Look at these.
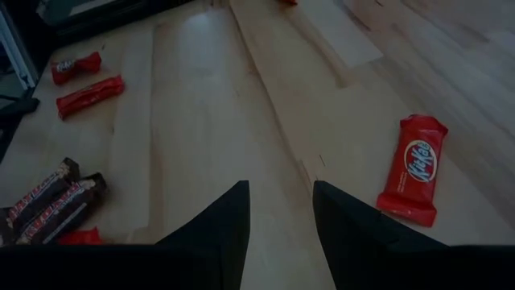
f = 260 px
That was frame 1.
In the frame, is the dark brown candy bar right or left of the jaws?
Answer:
left
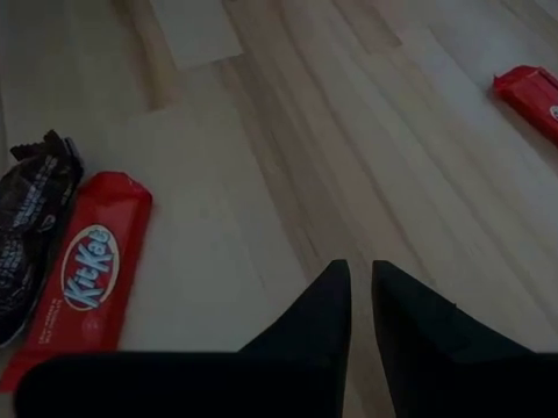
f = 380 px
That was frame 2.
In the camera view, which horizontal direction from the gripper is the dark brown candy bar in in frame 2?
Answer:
left
